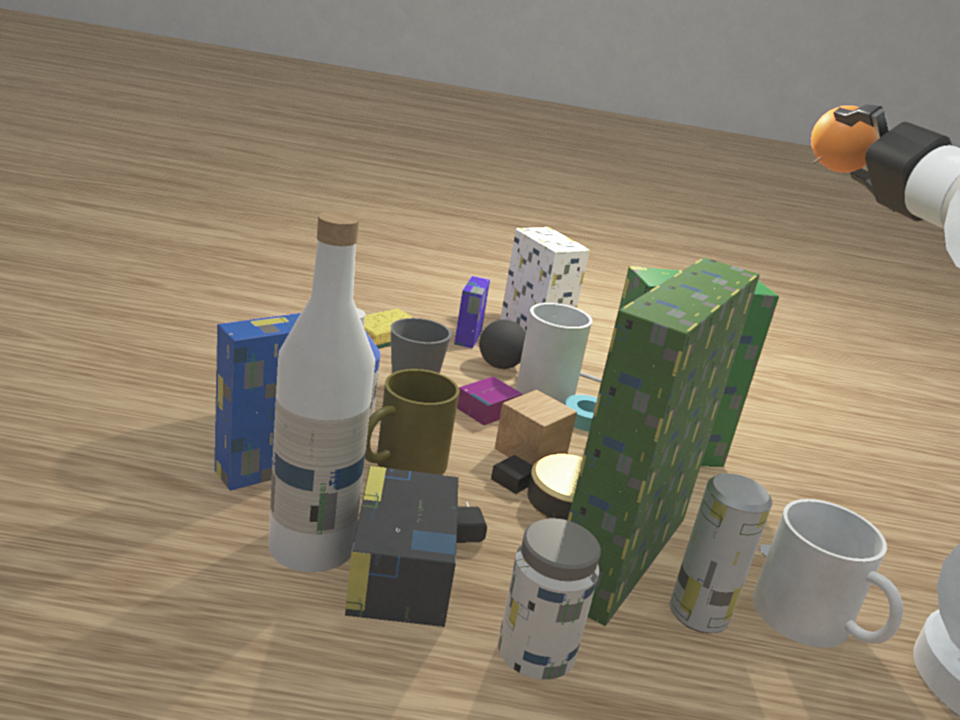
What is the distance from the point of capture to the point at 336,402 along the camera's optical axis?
0.646 meters

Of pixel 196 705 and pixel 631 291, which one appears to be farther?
pixel 631 291

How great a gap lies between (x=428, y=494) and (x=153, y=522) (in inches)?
9.67

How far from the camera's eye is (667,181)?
8.028 feet

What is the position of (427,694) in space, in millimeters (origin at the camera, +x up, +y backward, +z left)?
(-245, -615, 38)

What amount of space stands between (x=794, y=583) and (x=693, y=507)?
0.188 m

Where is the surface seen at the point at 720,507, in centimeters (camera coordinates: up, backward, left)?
(-11.8, -67.0, -19.2)

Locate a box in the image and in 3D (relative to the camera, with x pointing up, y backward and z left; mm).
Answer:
(472,312), at (65, -1155, 10)

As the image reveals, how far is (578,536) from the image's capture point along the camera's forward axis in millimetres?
628

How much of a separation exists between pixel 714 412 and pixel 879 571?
0.243m

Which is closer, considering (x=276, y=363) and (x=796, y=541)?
(x=796, y=541)

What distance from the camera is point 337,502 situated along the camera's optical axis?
691 millimetres

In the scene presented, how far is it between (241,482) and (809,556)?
1.690 feet

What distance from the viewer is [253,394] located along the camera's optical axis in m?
0.767

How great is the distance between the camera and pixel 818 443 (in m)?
1.075

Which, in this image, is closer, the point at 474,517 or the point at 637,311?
the point at 637,311

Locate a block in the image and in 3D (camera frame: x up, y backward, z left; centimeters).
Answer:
[512, 474], at (-11.8, -86.5, -3.4)

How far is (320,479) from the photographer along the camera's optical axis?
2.210 ft

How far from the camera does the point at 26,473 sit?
776 millimetres
